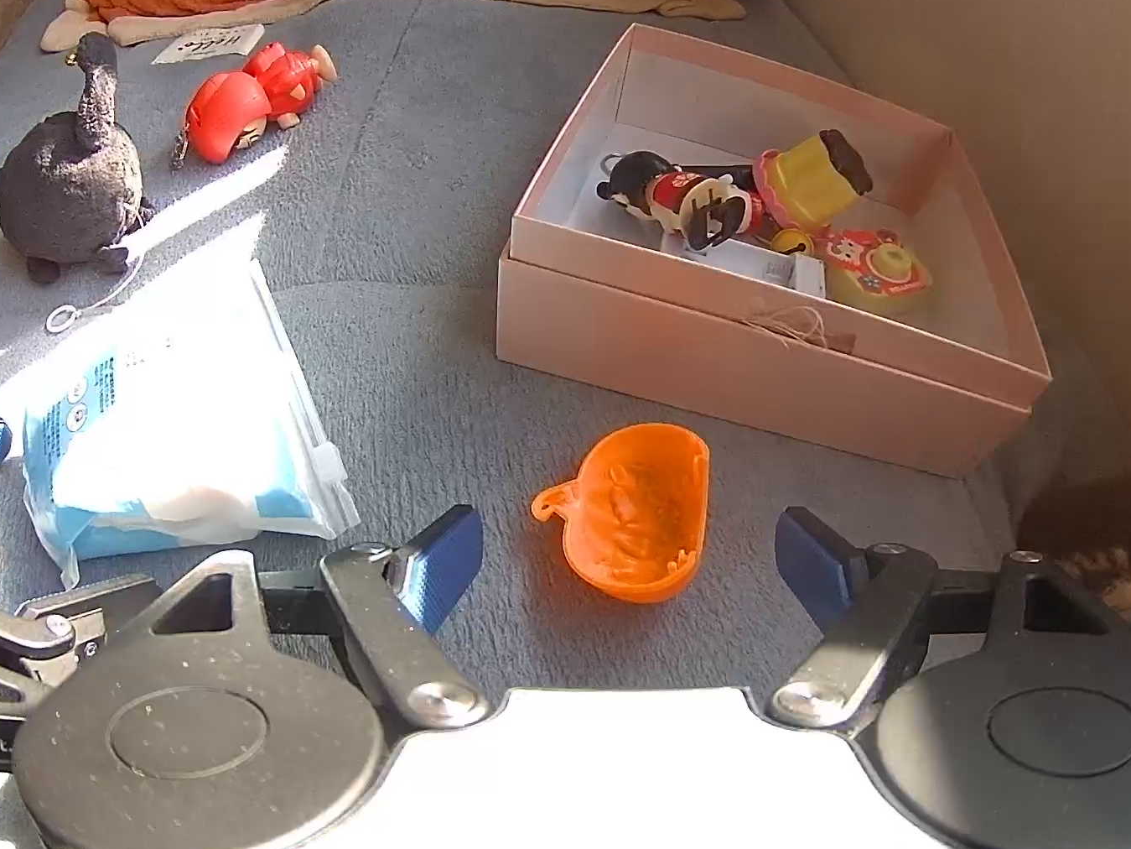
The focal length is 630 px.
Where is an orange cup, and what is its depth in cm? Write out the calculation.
Location: (635, 506)
Opposite edges: (576, 571), (710, 454)
Size in pixels = √((710 - 576)² + (571 - 454)²) = 178 px
Actual size ≈ 5.3 cm
Distance = focal length · actual size / size in pixels = 630 · 5.3 / 178 = 18.8 cm
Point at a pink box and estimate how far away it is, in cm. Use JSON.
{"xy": [928, 388], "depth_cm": 20.0}
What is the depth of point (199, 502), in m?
0.147
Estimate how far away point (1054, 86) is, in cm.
29.1
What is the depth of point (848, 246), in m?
0.290
